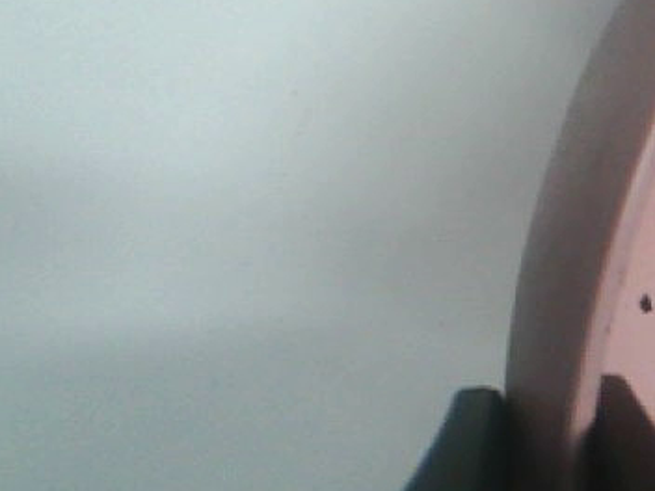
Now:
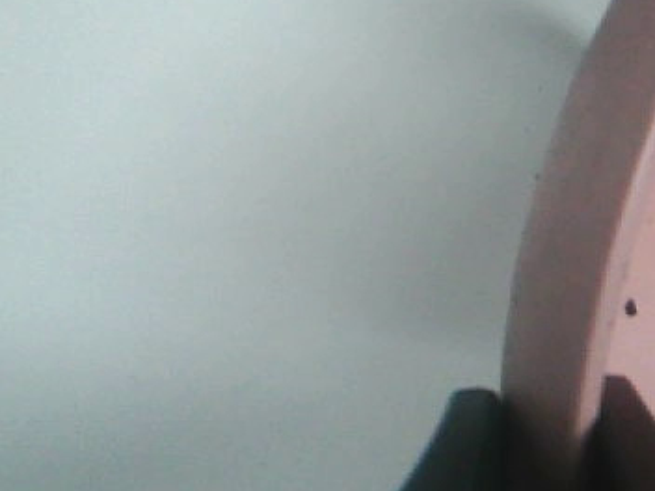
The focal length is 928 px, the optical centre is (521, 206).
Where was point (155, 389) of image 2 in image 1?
[480, 361]
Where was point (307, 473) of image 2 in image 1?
hidden
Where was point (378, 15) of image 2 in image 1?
out of view
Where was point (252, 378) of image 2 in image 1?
hidden
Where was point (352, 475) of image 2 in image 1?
hidden
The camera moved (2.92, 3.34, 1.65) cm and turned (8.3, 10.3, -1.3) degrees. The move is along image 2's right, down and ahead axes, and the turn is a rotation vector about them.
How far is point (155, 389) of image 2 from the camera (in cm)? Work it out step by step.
Same point in image 1: (480, 361)
Lens distortion: small
Corrected for the turn = (480, 361) rotated by (-8.3, -10.3, 1.3) degrees = (299, 507)
Parallax in x = 299 − 155 = 144 px
Pixels from centre = 299 − 521 = -222 px
Depth = (focal length × move right − pixels from centre × move ahead) ÷ parallax = (928 × 2.92 − (-222) × 1.65) ÷ 144 = (2709.76 − (-366.3)) ÷ 144 = 3076.06 ÷ 144 = 21.4 cm
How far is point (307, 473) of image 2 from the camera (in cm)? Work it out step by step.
Same point in image 1: hidden, so can't triangulate
Depth ≈ 25.4 cm
